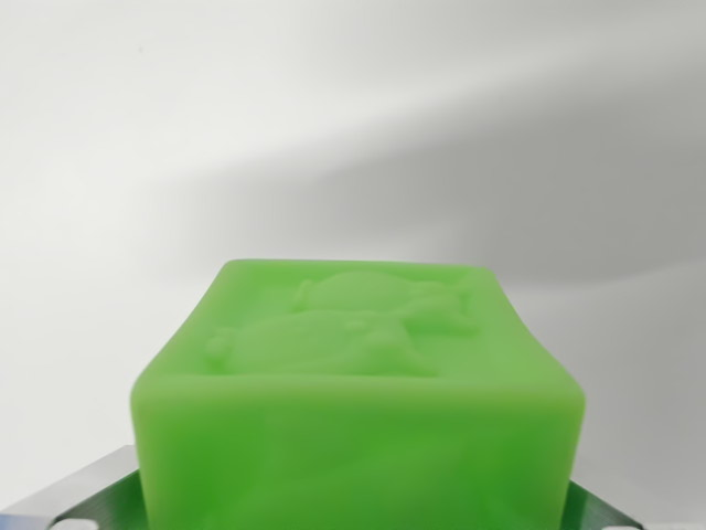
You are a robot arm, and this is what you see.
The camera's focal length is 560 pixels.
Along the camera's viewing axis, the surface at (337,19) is 19 centimeters out.
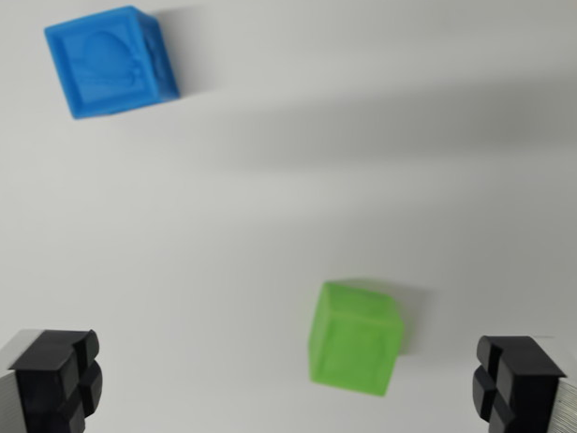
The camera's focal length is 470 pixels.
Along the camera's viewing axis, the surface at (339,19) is 32 centimeters out.
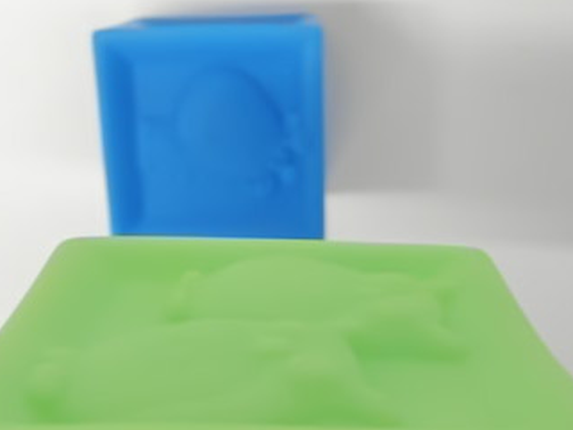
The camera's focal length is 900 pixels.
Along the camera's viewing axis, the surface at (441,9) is 26 centimeters out.
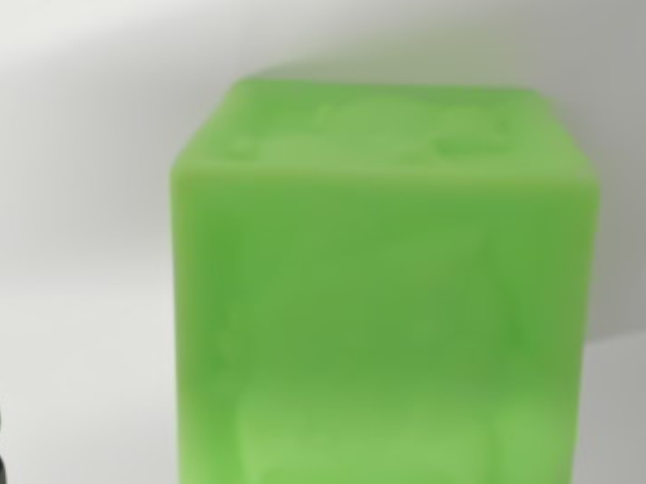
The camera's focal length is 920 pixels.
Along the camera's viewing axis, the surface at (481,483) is 12 centimeters out.
